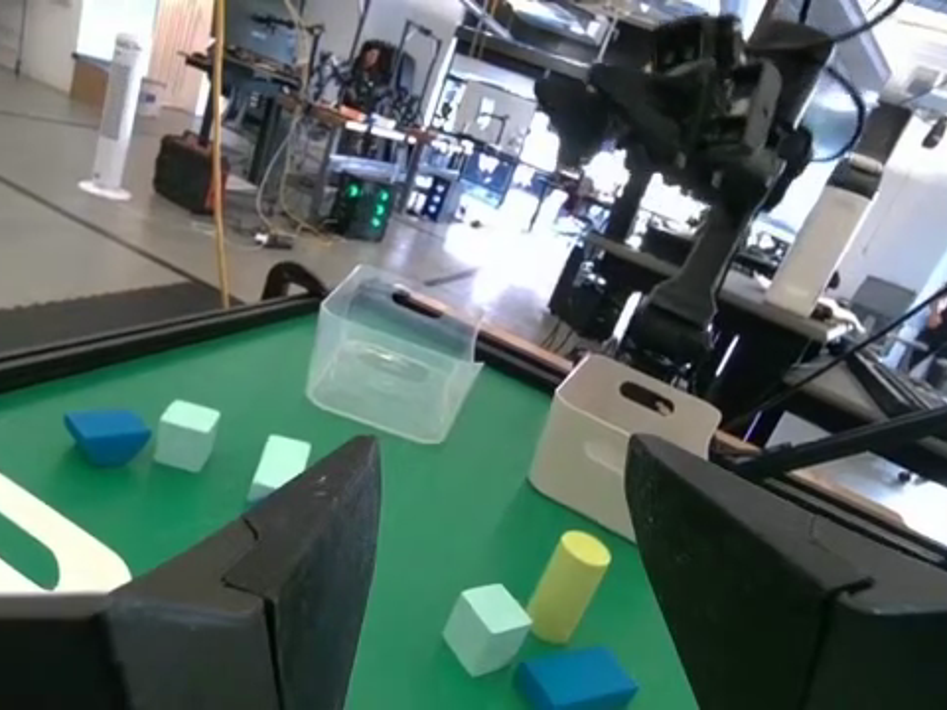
**Question:** From this view, does the pale teal block @ [490, 622] appear wider than 7 centimeters?
**Answer:** no

**Question:** How do I get the pale teal block @ [490, 622] to the location of the blue block @ [573, 679]? Answer in camera directions: left/right, up/down, forward/back. In centimetres, please.
**Answer:** right by 4.4, down by 3.4, forward by 0.8

